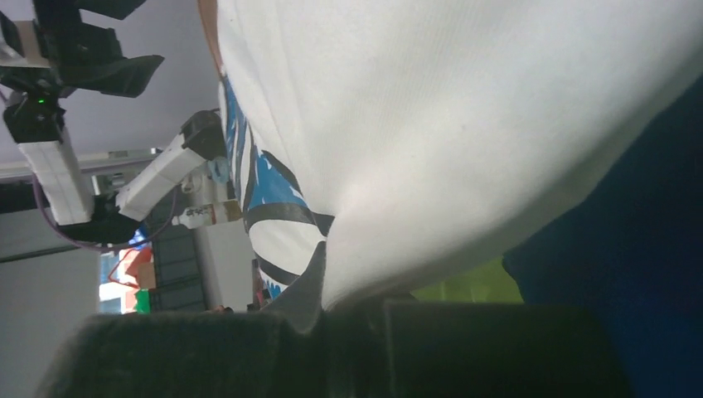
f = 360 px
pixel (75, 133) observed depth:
886 mm
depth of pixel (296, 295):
87 mm
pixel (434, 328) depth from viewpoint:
33 mm
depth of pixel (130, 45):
804 mm
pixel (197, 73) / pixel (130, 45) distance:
156 mm
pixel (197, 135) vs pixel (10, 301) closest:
Pixel (197, 135)
